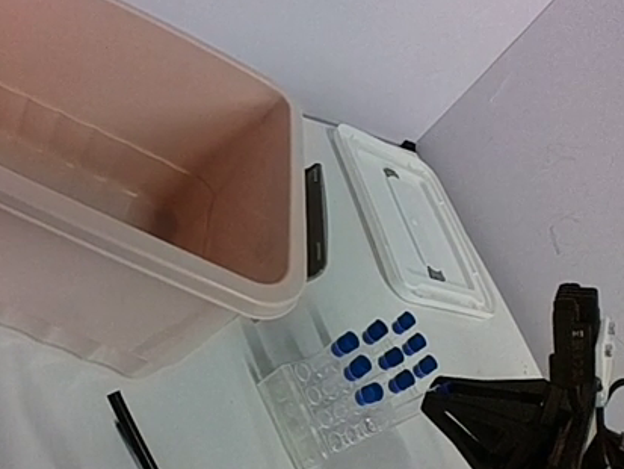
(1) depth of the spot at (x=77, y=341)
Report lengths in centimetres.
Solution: 28.0 centimetres.
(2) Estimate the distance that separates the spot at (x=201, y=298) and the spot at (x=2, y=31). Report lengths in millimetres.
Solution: 272 millimetres.
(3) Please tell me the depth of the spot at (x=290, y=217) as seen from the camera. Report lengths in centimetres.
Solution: 27.4 centimetres.
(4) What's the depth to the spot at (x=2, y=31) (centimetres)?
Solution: 31.2 centimetres.
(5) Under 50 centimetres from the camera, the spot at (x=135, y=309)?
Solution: Yes.
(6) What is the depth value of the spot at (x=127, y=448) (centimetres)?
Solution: 28.2 centimetres.
